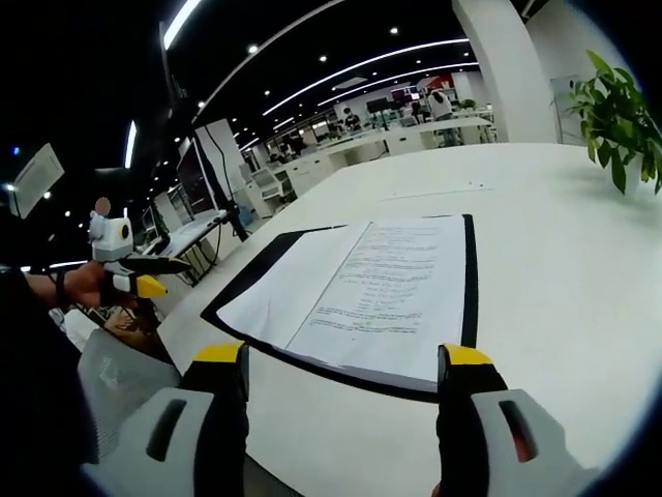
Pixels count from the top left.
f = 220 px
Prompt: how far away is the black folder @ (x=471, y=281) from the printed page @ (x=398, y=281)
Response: 93 mm

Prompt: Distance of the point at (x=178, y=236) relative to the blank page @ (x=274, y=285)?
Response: 559 mm

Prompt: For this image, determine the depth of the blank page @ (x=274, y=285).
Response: 379 mm

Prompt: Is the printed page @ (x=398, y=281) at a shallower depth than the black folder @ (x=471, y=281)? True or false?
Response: False

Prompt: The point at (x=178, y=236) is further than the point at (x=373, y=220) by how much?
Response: 180 mm

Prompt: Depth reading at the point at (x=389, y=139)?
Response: 2140 mm

